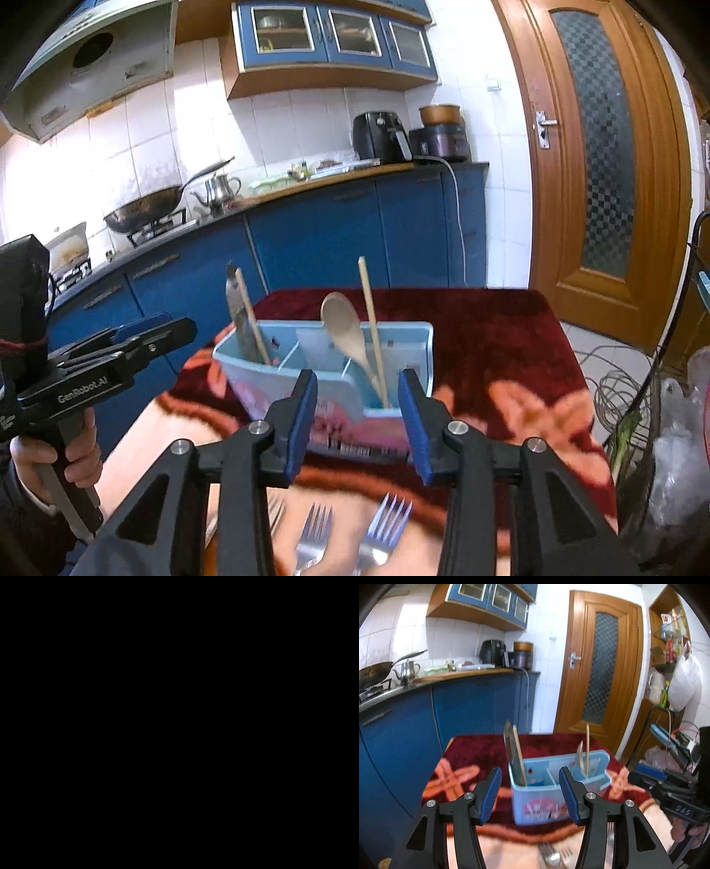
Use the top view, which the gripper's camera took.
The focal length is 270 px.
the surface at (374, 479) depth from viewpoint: 202 millimetres.
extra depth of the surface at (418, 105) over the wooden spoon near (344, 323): 1097 millimetres.
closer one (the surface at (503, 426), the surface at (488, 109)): The surface at (503, 426).
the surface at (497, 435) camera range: 222 millimetres.
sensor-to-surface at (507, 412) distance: 230 millimetres.
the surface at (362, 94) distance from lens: 1197 millimetres.
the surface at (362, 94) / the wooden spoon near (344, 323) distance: 1568 millimetres.
